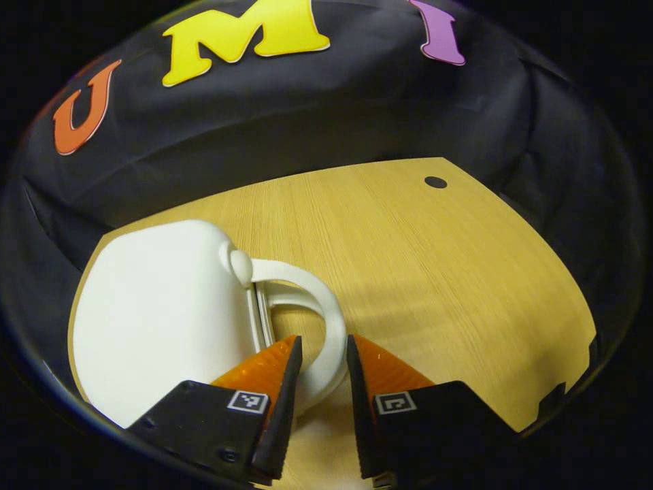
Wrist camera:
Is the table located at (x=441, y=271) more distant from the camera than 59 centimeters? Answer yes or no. no
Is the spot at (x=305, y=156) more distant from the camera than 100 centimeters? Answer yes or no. no
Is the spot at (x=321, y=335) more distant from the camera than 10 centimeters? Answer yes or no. yes
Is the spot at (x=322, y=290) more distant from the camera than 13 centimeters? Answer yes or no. yes
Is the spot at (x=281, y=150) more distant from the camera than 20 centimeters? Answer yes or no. yes
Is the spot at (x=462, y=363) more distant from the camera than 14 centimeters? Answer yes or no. yes
